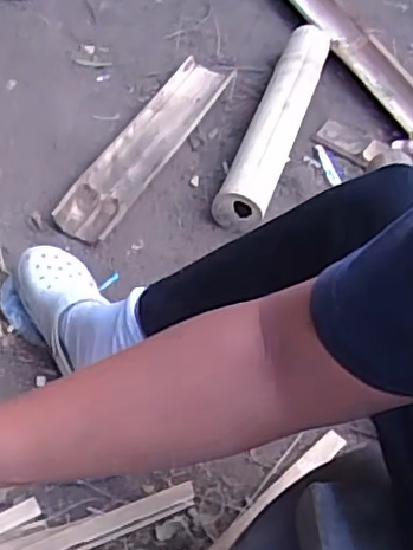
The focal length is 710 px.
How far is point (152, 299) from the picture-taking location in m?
0.872

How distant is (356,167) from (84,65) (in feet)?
1.864

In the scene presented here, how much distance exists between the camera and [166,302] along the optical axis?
2.738 ft

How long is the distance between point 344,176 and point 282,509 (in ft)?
2.444

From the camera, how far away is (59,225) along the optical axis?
3.753 feet

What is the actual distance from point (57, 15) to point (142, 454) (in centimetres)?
120.9

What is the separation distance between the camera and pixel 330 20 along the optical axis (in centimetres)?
150.4

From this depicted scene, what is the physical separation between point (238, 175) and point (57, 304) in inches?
15.00

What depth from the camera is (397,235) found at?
1.253ft

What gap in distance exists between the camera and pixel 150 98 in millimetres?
1363

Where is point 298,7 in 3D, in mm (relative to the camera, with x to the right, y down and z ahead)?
(194, -567, 1559)

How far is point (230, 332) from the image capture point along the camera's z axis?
45.2 centimetres

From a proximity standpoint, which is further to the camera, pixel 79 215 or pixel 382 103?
pixel 382 103

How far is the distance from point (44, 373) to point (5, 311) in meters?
0.120

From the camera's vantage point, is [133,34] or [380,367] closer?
[380,367]

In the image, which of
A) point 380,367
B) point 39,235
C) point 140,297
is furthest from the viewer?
point 39,235

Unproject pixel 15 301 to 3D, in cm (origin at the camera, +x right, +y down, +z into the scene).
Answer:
(-28.4, 3.9, 104.6)

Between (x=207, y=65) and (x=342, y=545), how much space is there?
106.2 cm

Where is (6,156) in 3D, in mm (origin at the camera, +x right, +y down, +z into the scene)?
(-356, -211, 1258)

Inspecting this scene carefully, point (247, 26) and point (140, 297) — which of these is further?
point (247, 26)

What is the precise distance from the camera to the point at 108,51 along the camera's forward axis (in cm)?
144.9

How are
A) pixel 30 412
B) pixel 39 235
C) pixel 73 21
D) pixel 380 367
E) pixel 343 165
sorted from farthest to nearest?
pixel 73 21 > pixel 343 165 > pixel 39 235 > pixel 30 412 > pixel 380 367

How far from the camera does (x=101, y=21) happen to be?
1.480 metres
